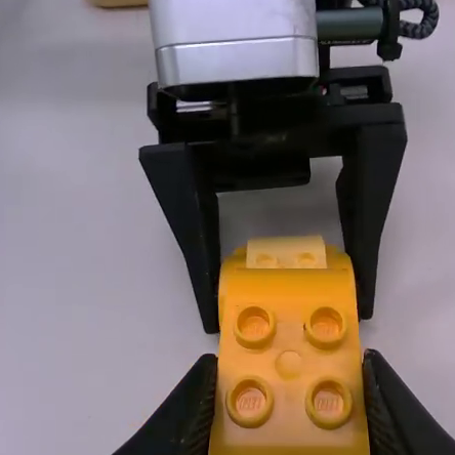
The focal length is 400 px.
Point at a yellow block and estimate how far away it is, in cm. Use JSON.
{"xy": [290, 396], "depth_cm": 8.6}
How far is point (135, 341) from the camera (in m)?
0.181
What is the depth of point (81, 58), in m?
0.326
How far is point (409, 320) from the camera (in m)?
0.185
